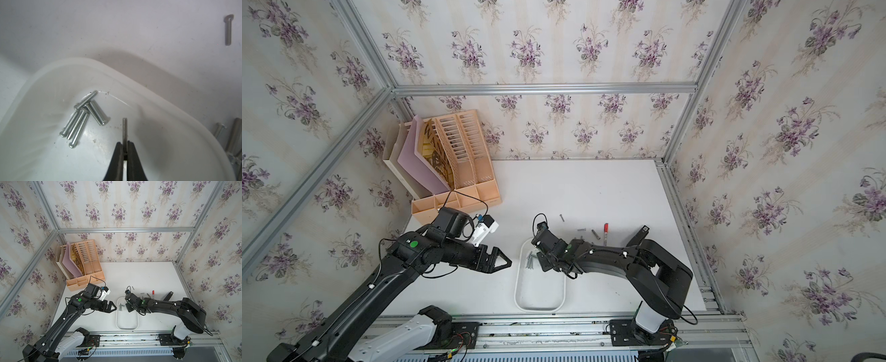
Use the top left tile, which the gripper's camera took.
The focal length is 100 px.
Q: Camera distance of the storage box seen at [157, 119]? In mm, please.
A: Looks like 127 mm.
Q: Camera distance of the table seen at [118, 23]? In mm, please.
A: Looks like 145 mm.
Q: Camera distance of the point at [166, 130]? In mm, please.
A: Looks like 124 mm.
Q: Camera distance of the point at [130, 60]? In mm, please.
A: Looks like 138 mm.
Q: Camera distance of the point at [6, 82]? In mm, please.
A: Looks like 151 mm.
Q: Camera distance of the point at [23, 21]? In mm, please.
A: Looks like 159 mm.
